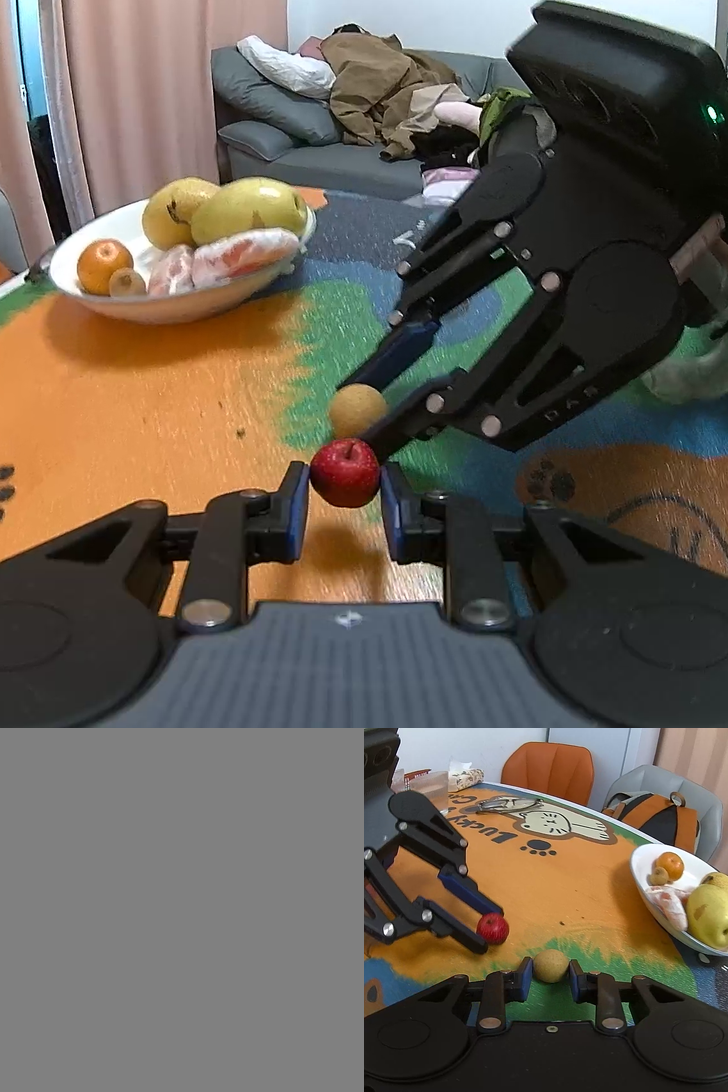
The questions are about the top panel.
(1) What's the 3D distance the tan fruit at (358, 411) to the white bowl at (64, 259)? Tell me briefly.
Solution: About 0.263 meters, straight-line.
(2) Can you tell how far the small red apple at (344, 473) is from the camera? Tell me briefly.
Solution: 0.150 meters from the camera.
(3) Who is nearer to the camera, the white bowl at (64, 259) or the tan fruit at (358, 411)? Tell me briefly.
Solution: The tan fruit, I think.
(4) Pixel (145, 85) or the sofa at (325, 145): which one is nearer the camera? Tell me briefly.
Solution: Pixel (145, 85) sits closer.
